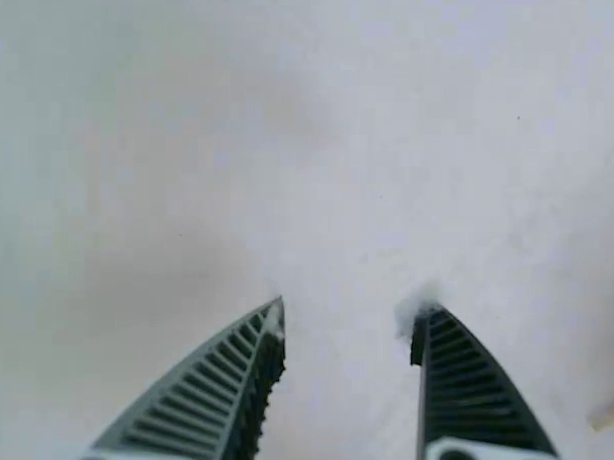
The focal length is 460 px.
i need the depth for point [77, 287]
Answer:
Approximately 7.7 inches.
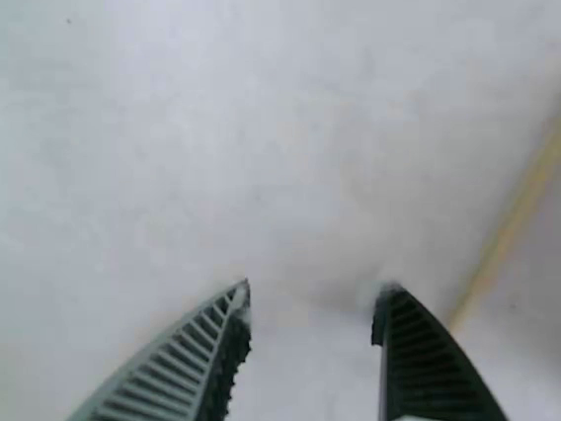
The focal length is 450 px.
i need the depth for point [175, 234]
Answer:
Approximately 5.0 inches.
